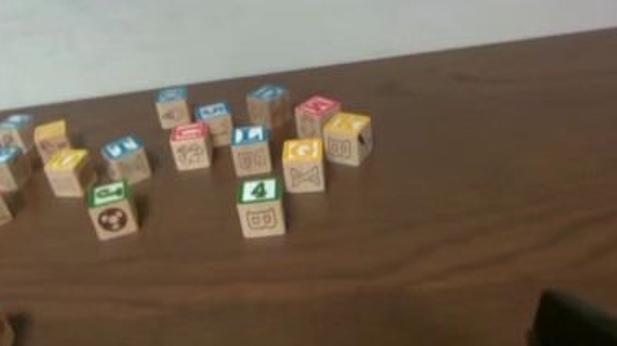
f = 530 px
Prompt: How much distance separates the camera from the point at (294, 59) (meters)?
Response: About 0.613 m

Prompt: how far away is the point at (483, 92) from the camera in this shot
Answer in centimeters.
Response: About 52.7 cm

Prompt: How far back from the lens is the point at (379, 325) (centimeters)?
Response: About 30.6 cm

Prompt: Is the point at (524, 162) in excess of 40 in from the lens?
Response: No

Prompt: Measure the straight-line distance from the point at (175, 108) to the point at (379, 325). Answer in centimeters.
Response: About 30.9 cm

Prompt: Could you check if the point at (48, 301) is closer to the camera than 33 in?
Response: Yes

